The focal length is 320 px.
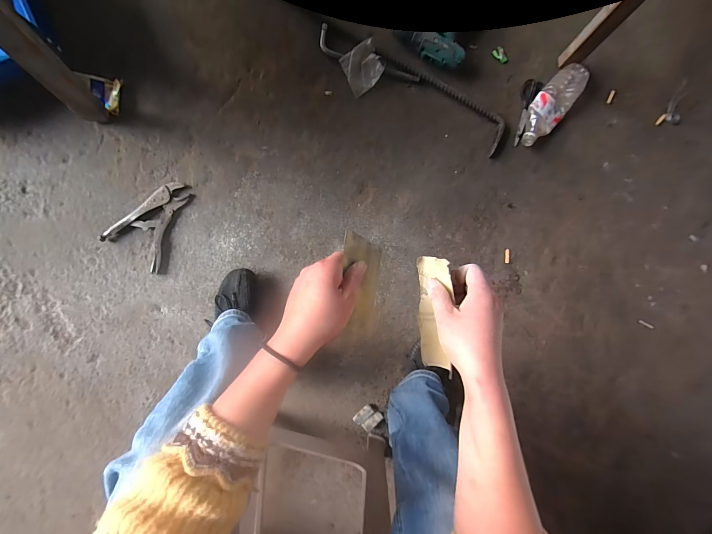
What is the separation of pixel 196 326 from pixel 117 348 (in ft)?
0.605

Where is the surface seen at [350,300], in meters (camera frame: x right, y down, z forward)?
(-0.006, 0.035, 0.333)

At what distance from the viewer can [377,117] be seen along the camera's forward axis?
77.4 centimetres

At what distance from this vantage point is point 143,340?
0.766 meters

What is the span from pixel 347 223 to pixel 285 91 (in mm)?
335

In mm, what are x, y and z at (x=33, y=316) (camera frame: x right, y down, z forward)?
(-734, 112, 739)

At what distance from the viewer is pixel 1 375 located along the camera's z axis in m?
0.733

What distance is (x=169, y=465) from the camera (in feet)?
0.837

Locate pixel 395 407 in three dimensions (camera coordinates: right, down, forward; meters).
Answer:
(0.090, 0.316, 0.731)

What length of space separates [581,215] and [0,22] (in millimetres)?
1131

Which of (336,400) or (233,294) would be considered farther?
(336,400)

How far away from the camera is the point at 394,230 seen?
2.636ft

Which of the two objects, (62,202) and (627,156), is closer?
(62,202)

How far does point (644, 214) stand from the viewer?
0.831 metres

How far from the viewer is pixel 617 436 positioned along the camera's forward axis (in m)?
0.875

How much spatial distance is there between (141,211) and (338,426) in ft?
2.273

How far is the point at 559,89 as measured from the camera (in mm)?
757

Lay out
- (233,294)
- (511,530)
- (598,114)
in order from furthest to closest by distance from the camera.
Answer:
(598,114), (233,294), (511,530)

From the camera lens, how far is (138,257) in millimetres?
750

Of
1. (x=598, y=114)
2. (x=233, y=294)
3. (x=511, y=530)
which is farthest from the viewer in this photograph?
(x=598, y=114)

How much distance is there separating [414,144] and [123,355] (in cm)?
85.9

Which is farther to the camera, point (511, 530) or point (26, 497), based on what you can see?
point (26, 497)

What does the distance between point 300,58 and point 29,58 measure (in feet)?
1.561
